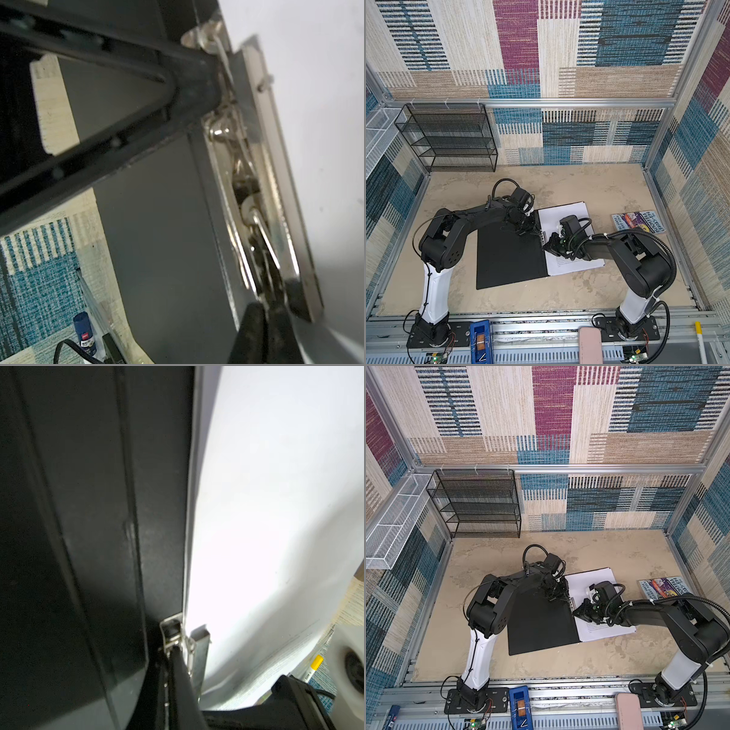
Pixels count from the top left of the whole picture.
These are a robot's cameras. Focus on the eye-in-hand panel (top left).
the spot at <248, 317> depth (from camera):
86 mm
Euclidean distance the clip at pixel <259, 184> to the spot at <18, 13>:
76 mm
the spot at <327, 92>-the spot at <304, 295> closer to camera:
The spot at <327, 92>
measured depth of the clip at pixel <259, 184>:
92 mm
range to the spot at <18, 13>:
89 mm
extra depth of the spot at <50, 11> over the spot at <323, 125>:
25 mm
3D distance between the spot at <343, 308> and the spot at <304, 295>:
12 mm
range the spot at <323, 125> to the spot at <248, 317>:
53 mm
